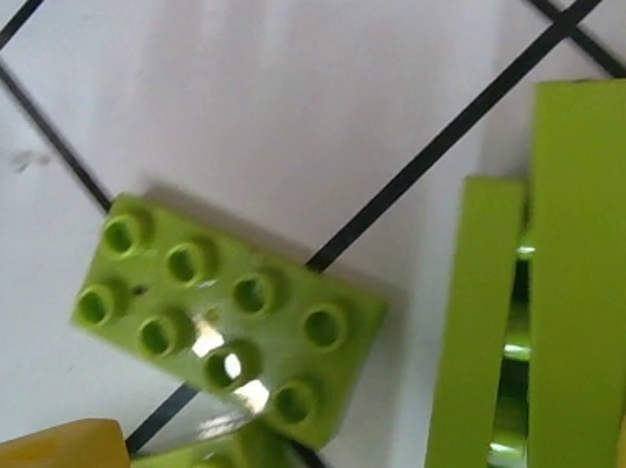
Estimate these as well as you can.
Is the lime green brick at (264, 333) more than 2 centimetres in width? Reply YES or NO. YES.
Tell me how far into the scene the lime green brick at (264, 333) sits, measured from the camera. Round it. About 13 centimetres.
